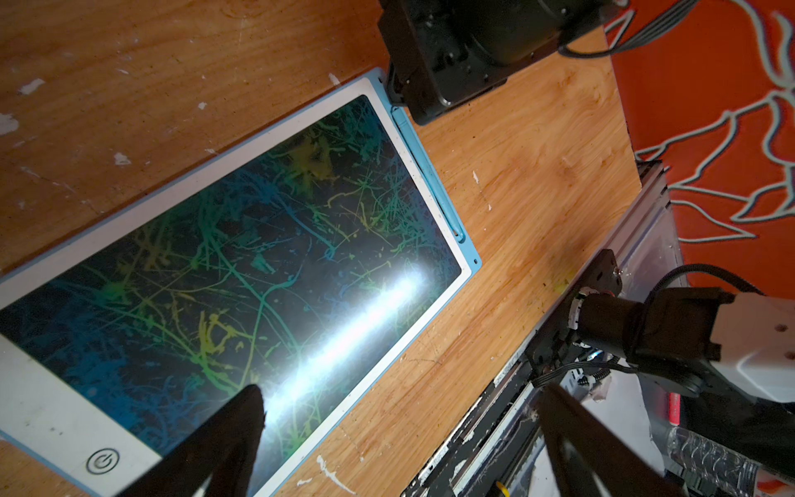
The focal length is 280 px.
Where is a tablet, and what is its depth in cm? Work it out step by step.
Pixel: (274, 275)
Edges: (156, 191), (307, 456)
Size in the image = √((307 - 156)² + (456 - 191)²) = 305 px
True size ≈ 19.5 cm
Distance from the camera = focal length · true size / size in the image = 280 · 19.5 / 305 = 17.9 cm
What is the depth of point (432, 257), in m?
0.251
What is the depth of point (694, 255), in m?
0.505
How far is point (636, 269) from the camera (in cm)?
43.8
